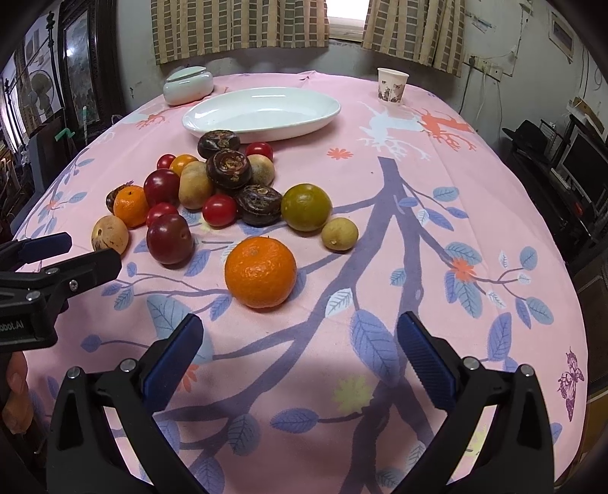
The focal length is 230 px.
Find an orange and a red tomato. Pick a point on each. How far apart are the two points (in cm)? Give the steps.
Orange: pixel (260, 268), depth ~ 13.1 cm
Red tomato: pixel (220, 206), depth ~ 18.6 cm
Offset across the image ~ 6.5 cm
Depth offset = 18.6 - 13.1 = 5.5 cm
Total distance = sqrt(offset across the image**2 + depth offset**2) = sqrt(6.5**2 + 5.5**2) = 8.5 cm
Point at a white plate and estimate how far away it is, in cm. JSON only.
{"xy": [260, 114], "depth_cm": 35.7}
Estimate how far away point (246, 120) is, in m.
0.339
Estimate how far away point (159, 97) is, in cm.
52.0
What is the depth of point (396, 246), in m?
0.187
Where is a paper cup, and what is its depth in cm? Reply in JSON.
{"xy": [391, 81], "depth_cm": 38.1}
